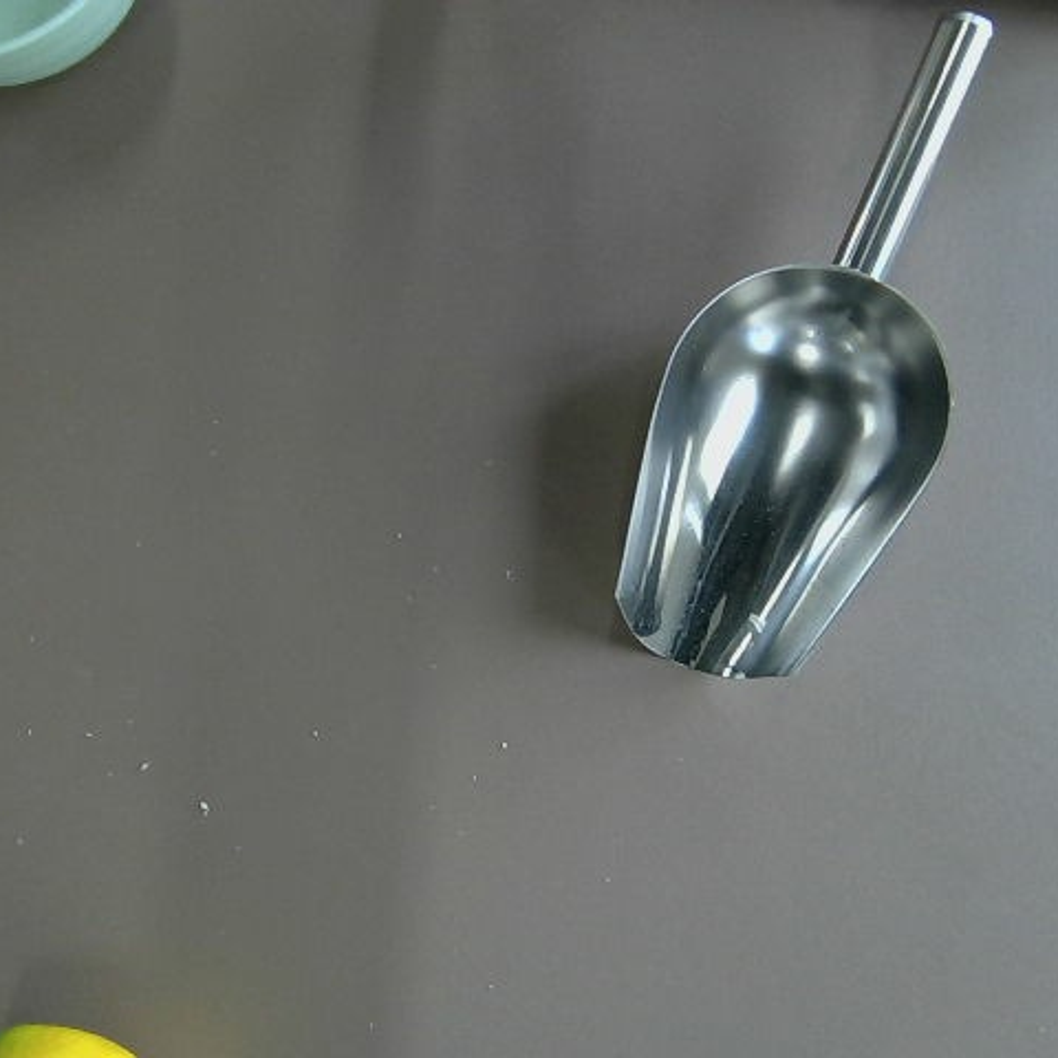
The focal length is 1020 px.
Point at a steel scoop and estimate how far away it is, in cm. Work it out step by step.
Position in the image: (781, 477)
Edge pixels: (715, 674), (922, 55)
Size in pixels = √((922 - 715)² + (674 - 55)²) = 653 px
Actual size ≈ 25.2 cm
Distance = focal length × actual size / size in pixels = 1020 × 25.2 / 653 = 39.4 cm
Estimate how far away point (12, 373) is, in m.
0.392
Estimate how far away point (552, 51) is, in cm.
39.8
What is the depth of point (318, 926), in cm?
37.3
